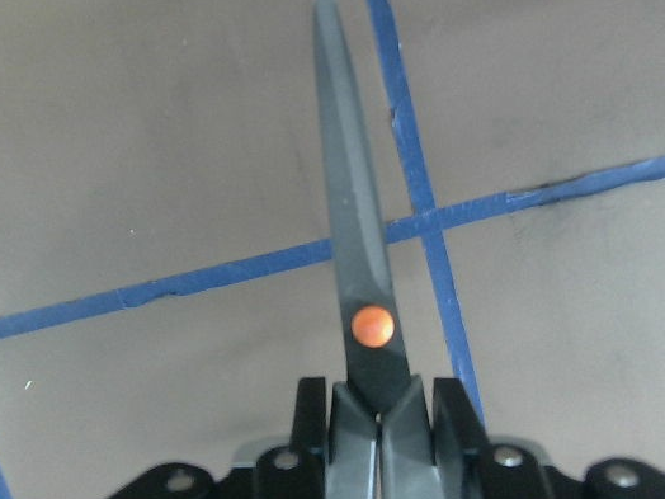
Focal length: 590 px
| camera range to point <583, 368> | 10.6 in |
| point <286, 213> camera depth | 10.2 in |
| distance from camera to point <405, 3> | 9.6 in |
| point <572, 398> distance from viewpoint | 10.7 in |
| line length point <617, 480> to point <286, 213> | 7.1 in |
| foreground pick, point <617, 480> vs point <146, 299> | Point <617, 480> |
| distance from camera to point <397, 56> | 9.7 in |
